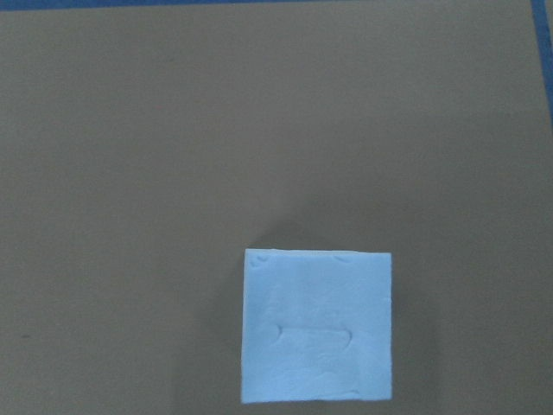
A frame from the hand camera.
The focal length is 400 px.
How far is the surface at column 193, row 361 from the surface at column 151, row 210? (in inches) Number only. 3.4
Looking at this photo, what's the depth of the surface at column 217, row 271? (in inches) Number only. 8.8
Distance of the surface at column 275, row 138 from the lens? (in inches) Number only. 9.1
does the surface at column 151, row 210 sit further than 6 inches away from the lens yes
Give me the depth of the surface at column 364, row 118. (in inches) Number only. 9.4
How far from the camera would you say the surface at column 146, row 85 is? (in inches) Number only. 9.0
What depth does the camera see the surface at column 545, row 150 at? (in inches) Number only. 9.7
